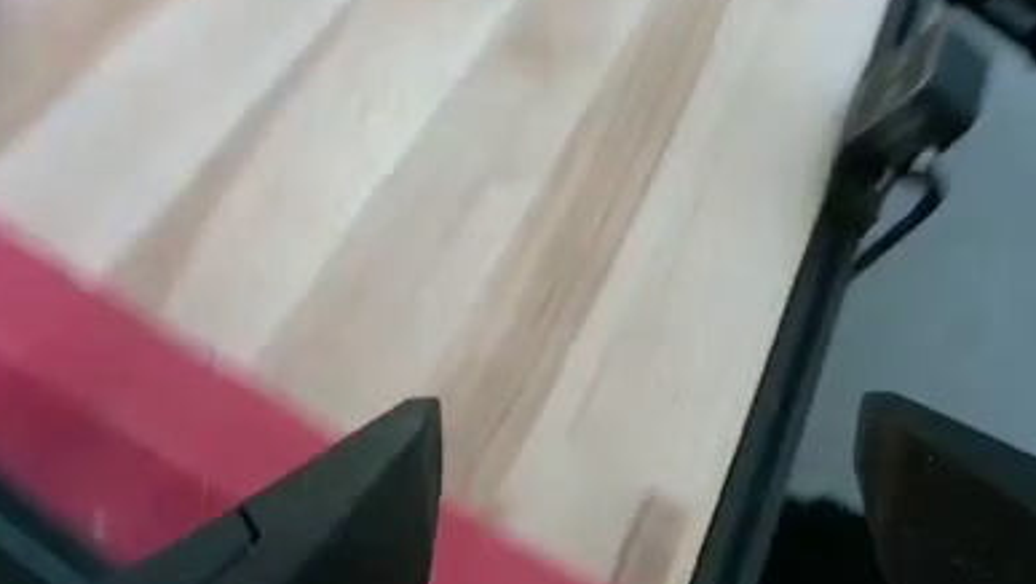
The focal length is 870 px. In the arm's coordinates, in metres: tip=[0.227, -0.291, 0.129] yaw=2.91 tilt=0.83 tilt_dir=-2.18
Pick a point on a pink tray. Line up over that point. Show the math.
Pink tray: pixel (140, 440)
Where the gripper would land: (413, 546)
Offset right in the picture: about -0.070 m
Offset up in the picture: about 0.023 m
Picture right, in the arm's axes = (cos(yaw), sin(yaw)) = (cos(2.91), sin(2.91)) = (-0.973, 0.230)
Picture up, in the arm's axes = (-sin(yaw), cos(yaw)) = (-0.230, -0.973)
Move = offset right * picture right + offset up * picture up = -0.070 * (-0.973, 0.230) + 0.023 * (-0.230, -0.973) = (0.063, -0.038) m
Goal = tip + move = (0.227, -0.291) + (0.063, -0.038) = (0.290, -0.329) m
Length of the move = sqrt(0.063^2 + (-0.038)^2) = 0.074 m
Already lined up (within 0.02 m)? 0.074 >= 0.02, so no
